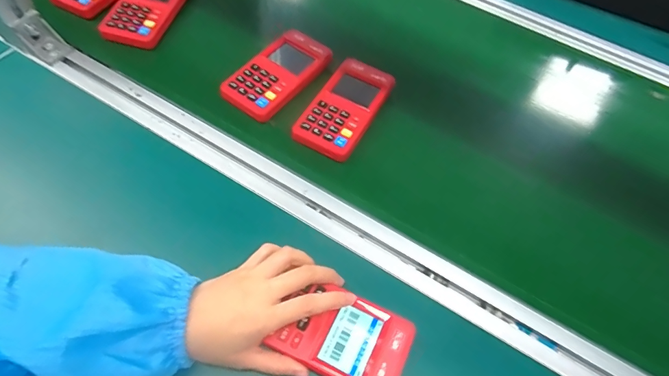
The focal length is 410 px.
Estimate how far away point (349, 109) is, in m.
0.473
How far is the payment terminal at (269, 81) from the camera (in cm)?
49.8
